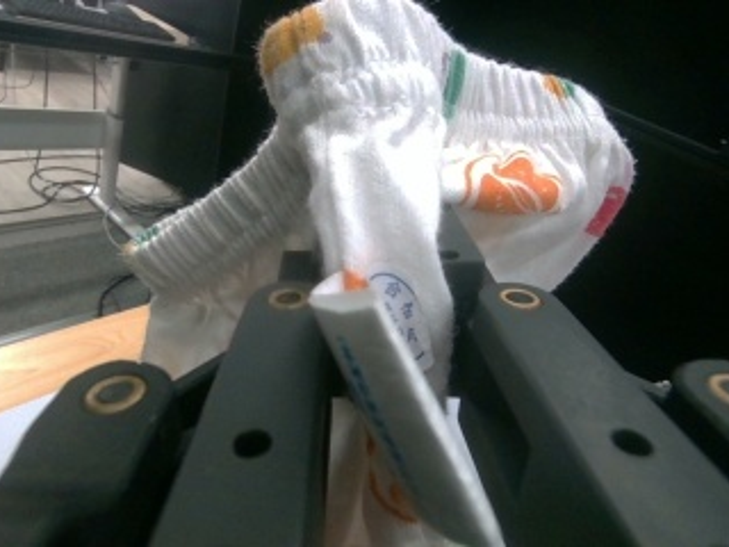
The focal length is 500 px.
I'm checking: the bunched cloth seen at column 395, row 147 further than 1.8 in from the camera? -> Yep
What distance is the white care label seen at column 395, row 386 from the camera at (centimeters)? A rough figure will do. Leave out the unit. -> 7
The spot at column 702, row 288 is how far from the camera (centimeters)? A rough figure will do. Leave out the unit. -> 111
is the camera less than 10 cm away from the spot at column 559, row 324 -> Yep
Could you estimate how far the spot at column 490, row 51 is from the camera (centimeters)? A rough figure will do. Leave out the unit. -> 118
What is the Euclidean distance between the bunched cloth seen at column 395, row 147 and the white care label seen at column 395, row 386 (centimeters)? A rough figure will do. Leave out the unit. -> 5
